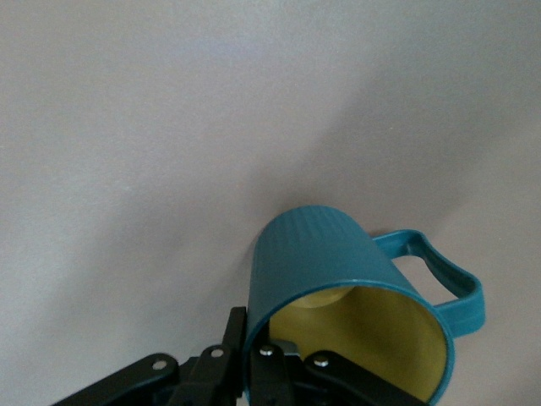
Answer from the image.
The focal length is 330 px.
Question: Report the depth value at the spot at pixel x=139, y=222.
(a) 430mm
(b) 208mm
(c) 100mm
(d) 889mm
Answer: (b) 208mm

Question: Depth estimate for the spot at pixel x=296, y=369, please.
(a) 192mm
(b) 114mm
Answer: (b) 114mm

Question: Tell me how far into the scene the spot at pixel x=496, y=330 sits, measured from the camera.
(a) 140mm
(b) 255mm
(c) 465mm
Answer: (b) 255mm

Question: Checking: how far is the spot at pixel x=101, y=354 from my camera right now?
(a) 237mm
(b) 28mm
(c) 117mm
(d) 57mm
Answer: (a) 237mm

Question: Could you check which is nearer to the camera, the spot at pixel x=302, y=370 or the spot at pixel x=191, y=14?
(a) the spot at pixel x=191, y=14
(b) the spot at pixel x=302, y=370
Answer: (b) the spot at pixel x=302, y=370

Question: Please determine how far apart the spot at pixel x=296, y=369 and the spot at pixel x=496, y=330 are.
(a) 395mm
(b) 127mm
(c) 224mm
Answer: (c) 224mm

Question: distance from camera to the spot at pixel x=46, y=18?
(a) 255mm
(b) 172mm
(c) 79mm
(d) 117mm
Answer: (b) 172mm

